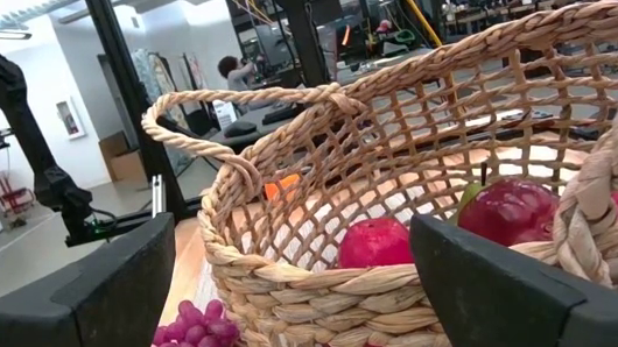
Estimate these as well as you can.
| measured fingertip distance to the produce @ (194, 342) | 31.5 cm |
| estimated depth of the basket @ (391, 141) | 35.4 cm |
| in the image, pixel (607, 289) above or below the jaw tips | Below |
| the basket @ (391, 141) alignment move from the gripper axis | Right by 10.6 cm, down by 5.0 cm |
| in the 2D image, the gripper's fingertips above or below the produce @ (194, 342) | Above |
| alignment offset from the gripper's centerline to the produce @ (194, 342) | Left by 8.0 cm, down by 23.9 cm |
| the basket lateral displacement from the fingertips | Right by 10.6 cm |
